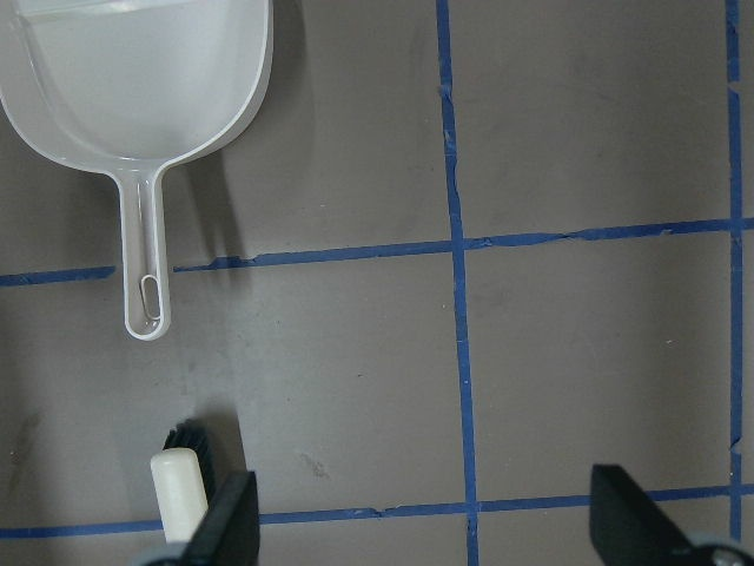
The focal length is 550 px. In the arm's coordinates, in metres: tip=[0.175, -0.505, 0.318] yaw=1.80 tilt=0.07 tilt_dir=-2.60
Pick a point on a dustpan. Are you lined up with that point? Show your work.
Dustpan: at (140, 81)
Spot straight below the gripper: (404, 335)
Gap right in the picture ≈ -0.220 m
Gap up in the picture ≈ 0.222 m
Picture right, in the arm's axes = (cos(yaw), sin(yaw)) = (cos(1.80), sin(1.80)) = (-0.227, 0.974)
Picture up, in the arm's axes = (-sin(yaw), cos(yaw)) = (-0.974, -0.227)
Move = gap right * picture right + gap up * picture up = -0.220 * (-0.227, 0.974) + 0.222 * (-0.974, -0.227) = (-0.166, -0.265) m
Target = tip + move = (0.175, -0.505) + (-0.166, -0.265) = (0.009, -0.770) m
Distance to move = sqrt((-0.166)^2 + (-0.265)^2) = 0.313 m
Lined up (within 0.02 m)? 0.313 >= 0.02, so no
